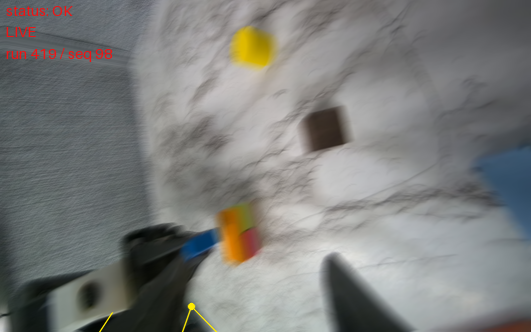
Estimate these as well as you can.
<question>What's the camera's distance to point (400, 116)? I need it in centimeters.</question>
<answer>12.5 cm</answer>
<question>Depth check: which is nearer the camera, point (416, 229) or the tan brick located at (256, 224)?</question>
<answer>point (416, 229)</answer>
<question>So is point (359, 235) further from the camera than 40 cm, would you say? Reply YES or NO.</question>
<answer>NO</answer>
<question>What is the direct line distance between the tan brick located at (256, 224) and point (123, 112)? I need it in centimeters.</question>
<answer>72.4 cm</answer>
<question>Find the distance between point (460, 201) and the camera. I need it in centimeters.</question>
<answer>10.9 cm</answer>
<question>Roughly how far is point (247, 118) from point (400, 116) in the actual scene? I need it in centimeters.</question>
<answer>16.0 cm</answer>
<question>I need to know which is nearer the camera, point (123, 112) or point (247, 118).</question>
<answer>point (247, 118)</answer>
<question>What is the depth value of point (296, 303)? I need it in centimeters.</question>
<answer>21.5 cm</answer>
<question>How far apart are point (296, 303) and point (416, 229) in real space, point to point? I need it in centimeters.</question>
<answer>15.6 cm</answer>
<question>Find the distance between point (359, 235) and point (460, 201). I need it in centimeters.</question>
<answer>6.8 cm</answer>
